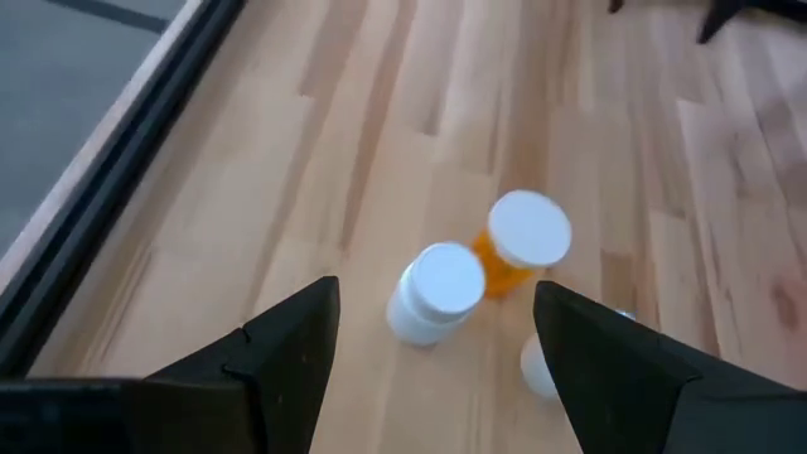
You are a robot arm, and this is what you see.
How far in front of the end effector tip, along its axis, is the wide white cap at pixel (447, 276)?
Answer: 7.8 cm
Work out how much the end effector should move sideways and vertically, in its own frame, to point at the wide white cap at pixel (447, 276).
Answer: 0.9 cm to the right; 3.1 cm down
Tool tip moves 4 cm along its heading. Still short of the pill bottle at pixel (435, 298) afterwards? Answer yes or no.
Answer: yes
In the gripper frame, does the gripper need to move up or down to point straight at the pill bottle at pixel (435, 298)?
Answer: down
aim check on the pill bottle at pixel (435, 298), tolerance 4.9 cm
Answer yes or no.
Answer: yes
